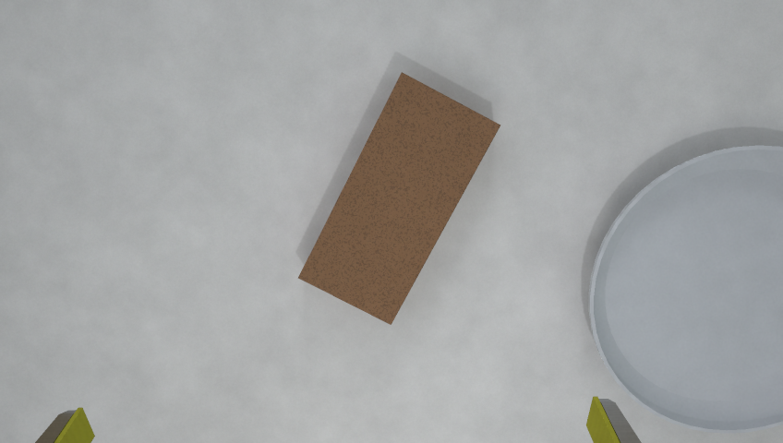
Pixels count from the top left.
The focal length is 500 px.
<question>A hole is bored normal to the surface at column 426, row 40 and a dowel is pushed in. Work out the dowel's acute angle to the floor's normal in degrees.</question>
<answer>0</answer>
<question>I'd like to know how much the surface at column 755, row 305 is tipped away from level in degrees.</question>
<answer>0</answer>
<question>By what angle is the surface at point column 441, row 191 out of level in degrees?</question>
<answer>0</answer>
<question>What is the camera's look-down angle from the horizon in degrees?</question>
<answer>80</answer>
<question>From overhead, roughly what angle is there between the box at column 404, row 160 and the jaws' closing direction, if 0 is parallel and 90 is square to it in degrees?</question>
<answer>61</answer>
